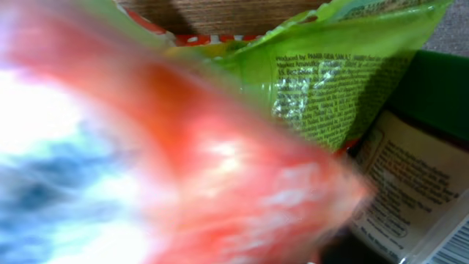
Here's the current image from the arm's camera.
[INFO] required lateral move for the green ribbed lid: Right
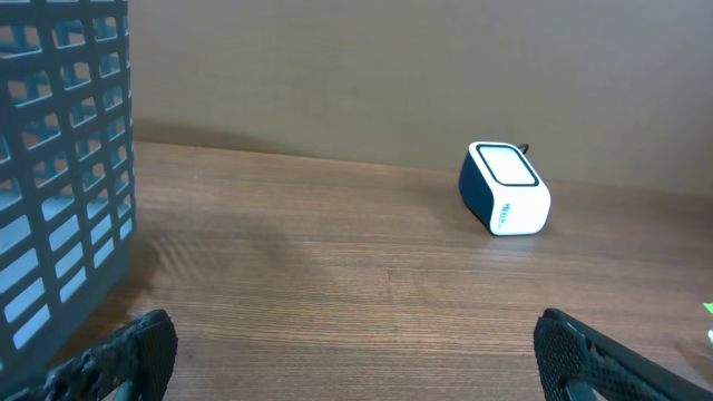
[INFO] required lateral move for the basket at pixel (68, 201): Left
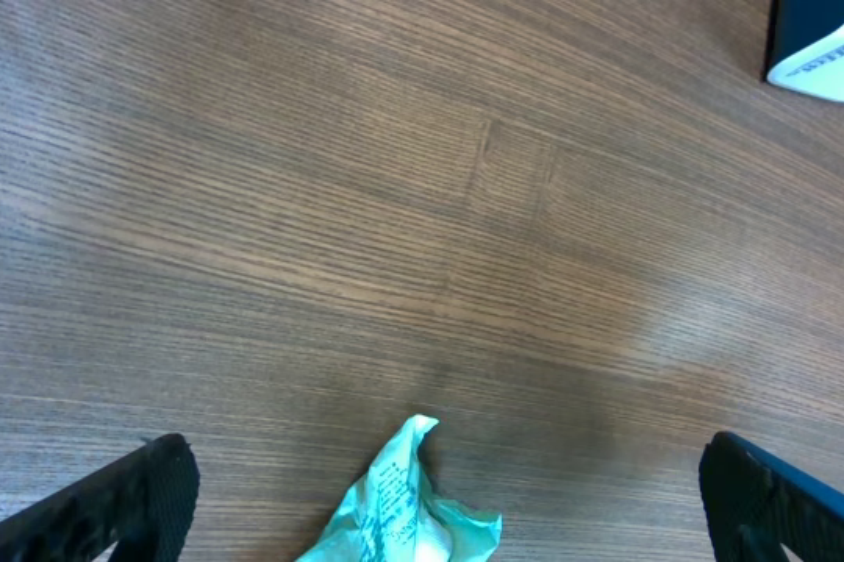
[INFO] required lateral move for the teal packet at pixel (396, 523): Left
